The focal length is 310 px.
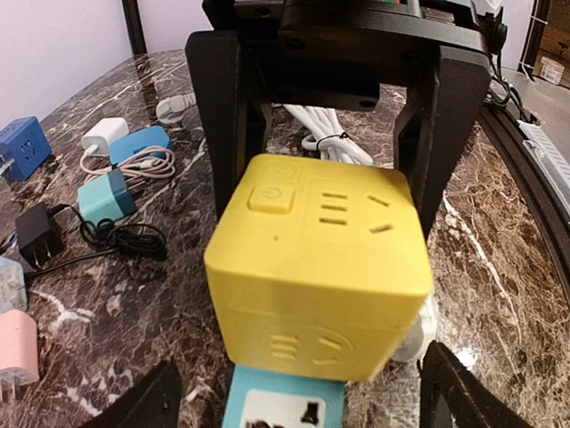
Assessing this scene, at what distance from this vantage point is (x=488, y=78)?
0.07 metres

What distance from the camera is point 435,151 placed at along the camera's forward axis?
85 millimetres

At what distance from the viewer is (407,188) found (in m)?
0.10

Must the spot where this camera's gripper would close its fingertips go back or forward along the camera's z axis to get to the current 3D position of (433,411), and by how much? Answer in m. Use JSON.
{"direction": "back", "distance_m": 0.034}

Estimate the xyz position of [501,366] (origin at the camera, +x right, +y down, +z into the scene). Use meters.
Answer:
(0.135, 0.091, 0.134)

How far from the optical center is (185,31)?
667 millimetres

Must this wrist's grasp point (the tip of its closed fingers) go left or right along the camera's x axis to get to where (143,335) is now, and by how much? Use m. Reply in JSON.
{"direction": "left", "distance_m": 0.084}

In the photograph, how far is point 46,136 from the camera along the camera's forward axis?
36.7cm

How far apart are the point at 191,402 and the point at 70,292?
0.12 meters

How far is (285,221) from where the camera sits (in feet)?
0.28

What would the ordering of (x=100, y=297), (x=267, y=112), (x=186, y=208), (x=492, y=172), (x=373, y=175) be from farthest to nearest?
(x=492, y=172)
(x=186, y=208)
(x=100, y=297)
(x=267, y=112)
(x=373, y=175)

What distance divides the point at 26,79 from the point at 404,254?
64.2 centimetres

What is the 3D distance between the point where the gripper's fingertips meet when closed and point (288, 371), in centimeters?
0.6

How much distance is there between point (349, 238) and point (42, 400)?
203 millimetres

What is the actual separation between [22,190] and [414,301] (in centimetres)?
39.9

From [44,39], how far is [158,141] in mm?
442

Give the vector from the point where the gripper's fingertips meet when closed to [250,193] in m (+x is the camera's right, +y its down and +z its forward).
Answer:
(-0.011, -0.061, 0.002)

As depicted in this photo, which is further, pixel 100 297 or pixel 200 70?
pixel 100 297

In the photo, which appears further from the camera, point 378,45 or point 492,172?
point 492,172

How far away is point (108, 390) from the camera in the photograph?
5.40 inches

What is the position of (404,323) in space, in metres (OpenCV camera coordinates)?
(0.034, 0.029, 0.073)

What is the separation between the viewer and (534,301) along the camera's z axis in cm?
16.0

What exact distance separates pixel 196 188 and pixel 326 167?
0.17 metres

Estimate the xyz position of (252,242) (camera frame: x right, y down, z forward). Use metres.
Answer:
(-0.007, 0.007, 0.079)

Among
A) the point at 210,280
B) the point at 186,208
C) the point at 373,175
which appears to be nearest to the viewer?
the point at 210,280

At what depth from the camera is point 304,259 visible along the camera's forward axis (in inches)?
2.95

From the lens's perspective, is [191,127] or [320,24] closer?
[320,24]
